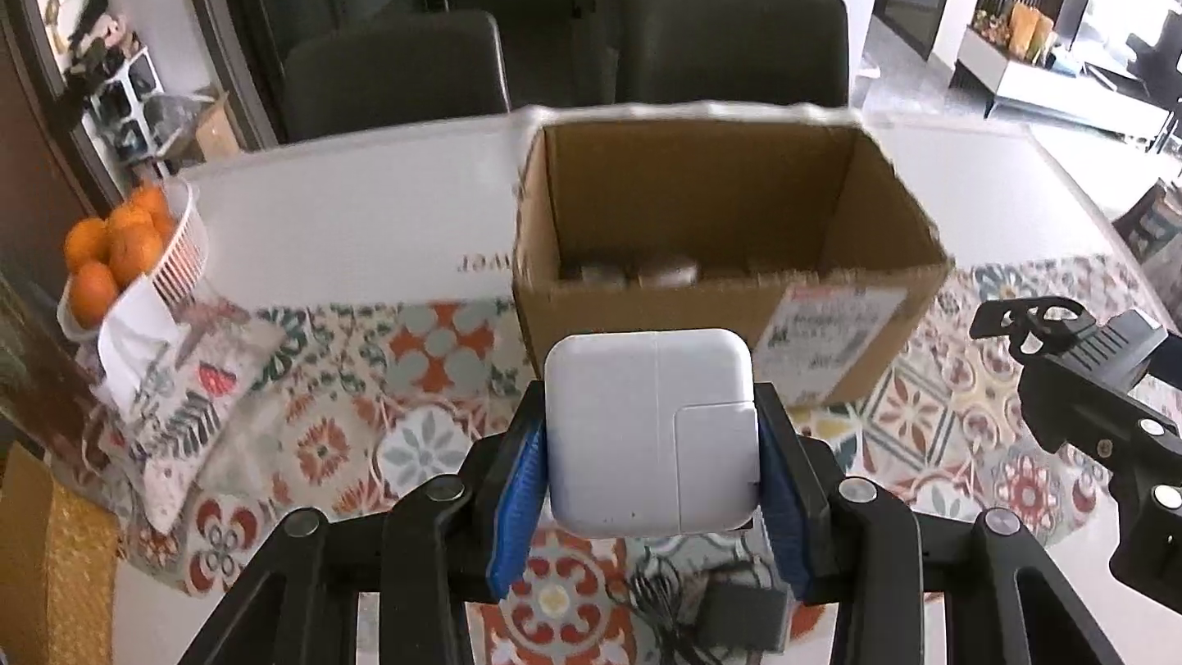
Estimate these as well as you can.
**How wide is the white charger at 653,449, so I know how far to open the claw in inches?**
1.7 in

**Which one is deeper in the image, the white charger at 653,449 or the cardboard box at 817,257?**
the cardboard box

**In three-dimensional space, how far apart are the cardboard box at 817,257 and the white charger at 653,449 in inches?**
14.5 in

